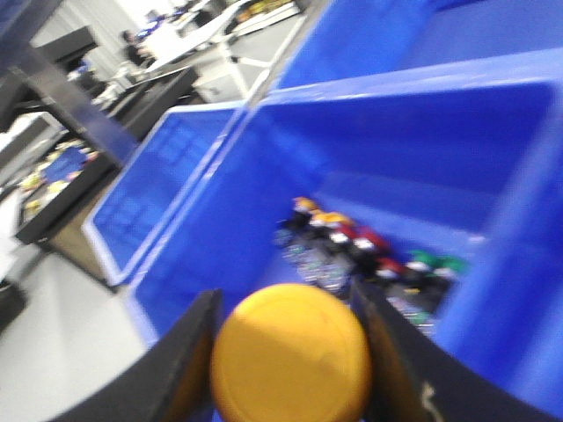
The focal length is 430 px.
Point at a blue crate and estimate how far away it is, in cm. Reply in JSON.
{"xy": [127, 220], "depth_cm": 95.4}
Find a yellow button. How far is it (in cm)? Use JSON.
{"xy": [290, 360], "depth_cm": 9.1}
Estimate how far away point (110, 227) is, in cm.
94.1
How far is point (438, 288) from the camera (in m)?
0.367
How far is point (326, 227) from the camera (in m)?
0.519
